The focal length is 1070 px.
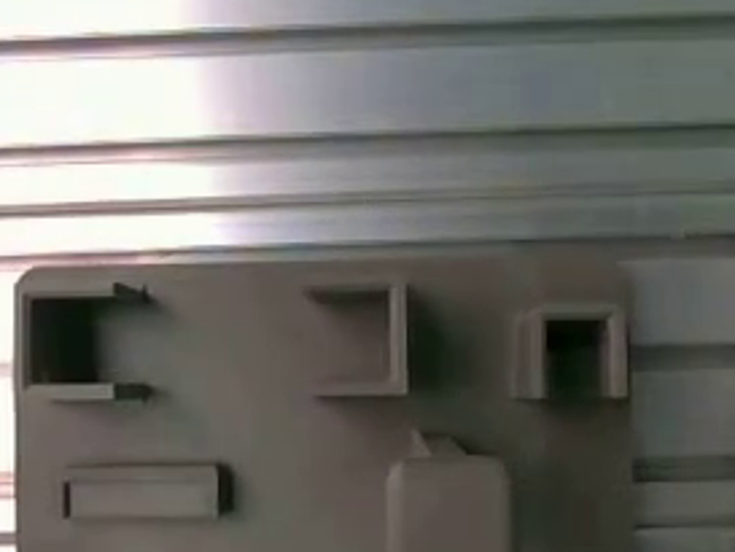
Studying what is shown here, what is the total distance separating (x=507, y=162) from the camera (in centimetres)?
38.8

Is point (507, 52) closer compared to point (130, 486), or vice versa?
point (130, 486)

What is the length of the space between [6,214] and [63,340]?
0.061 metres

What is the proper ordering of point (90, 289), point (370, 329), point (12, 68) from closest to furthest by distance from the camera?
point (90, 289), point (370, 329), point (12, 68)

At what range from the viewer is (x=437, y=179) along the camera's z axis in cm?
38.8

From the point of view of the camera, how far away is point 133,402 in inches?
14.84

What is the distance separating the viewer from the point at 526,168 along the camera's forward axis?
38.7 cm

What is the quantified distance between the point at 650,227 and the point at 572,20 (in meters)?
0.081

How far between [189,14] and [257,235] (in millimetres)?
85

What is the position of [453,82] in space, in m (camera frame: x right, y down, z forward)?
(0.031, -0.070, 0.391)

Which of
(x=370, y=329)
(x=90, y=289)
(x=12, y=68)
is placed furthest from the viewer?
(x=12, y=68)

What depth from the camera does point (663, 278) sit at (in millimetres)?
381

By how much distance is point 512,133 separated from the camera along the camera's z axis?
388mm

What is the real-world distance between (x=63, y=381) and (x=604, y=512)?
192 millimetres

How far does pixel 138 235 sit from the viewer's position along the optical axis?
15.39 inches

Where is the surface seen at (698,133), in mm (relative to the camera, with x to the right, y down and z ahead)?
(119, -51, 386)

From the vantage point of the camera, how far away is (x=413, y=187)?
0.388 meters

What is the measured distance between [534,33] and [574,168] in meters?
0.051

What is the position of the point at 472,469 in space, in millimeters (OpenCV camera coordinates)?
(23, 43, 234)

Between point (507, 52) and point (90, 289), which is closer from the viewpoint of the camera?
point (90, 289)

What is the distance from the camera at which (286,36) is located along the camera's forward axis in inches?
15.59

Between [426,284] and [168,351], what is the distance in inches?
3.74
